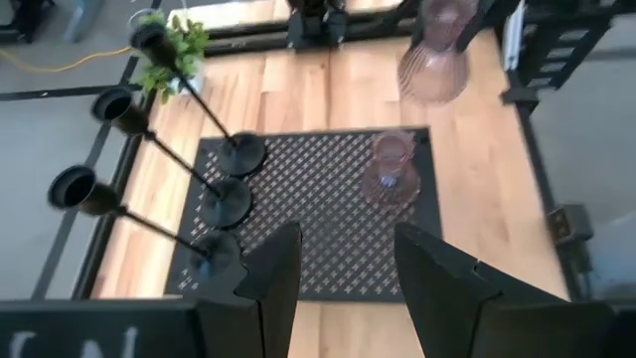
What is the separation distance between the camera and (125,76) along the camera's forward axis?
203.4 cm

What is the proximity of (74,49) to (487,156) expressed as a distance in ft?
9.10

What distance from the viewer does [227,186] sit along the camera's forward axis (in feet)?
1.31

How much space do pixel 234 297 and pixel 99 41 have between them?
111.90 inches

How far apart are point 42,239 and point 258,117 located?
164.5 cm

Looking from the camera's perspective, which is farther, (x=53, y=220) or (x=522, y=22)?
(x=53, y=220)

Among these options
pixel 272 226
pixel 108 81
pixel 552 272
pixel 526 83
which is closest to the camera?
pixel 272 226

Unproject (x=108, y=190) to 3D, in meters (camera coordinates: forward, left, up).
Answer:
(0.221, 0.147, -0.006)

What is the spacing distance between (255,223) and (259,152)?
0.09 meters

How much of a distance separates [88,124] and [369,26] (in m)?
1.92

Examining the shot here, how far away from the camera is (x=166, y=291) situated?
1.220 feet

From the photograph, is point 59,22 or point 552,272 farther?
point 59,22

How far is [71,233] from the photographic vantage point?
1.56 metres

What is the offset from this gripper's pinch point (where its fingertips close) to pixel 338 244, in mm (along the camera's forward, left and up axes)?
(257, -10, -51)

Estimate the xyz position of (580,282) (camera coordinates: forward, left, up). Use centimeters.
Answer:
(43.0, -35.2, -13.6)

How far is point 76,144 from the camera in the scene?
183.5 cm

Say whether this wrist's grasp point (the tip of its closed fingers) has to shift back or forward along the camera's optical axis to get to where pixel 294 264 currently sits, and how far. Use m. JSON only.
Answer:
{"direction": "back", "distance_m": 0.020}

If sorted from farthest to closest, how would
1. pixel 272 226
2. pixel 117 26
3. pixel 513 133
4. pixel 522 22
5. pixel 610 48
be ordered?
pixel 117 26 > pixel 610 48 > pixel 522 22 > pixel 513 133 > pixel 272 226

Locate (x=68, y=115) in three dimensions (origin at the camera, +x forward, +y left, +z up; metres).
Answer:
(1.948, 1.545, 0.405)

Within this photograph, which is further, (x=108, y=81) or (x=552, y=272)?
(x=108, y=81)

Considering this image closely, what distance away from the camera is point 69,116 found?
1948 millimetres

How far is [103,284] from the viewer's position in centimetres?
53.0

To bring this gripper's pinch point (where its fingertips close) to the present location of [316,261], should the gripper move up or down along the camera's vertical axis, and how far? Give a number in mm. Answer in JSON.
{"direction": "down", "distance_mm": 69}

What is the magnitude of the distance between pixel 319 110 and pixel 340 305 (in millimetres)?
353

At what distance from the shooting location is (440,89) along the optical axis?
0.971 ft

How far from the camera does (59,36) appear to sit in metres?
2.31

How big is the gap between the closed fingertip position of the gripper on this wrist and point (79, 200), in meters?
0.19
